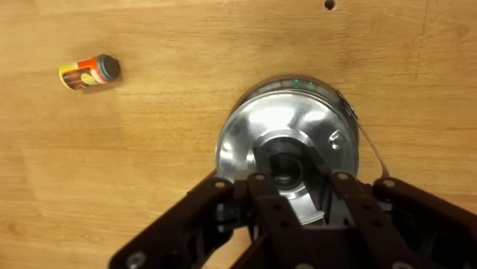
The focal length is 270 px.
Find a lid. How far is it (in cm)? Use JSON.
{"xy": [277, 113], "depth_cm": 18.0}
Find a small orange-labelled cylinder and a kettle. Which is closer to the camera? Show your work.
Small orange-labelled cylinder: pixel (89, 73), depth ≈ 28.0 cm
Kettle: pixel (298, 84), depth ≈ 18.4 cm
Comparison: 18.4 < 28.0
Closer: kettle
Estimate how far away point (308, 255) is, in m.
0.07
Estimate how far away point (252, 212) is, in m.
0.11
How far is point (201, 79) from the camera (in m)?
0.29
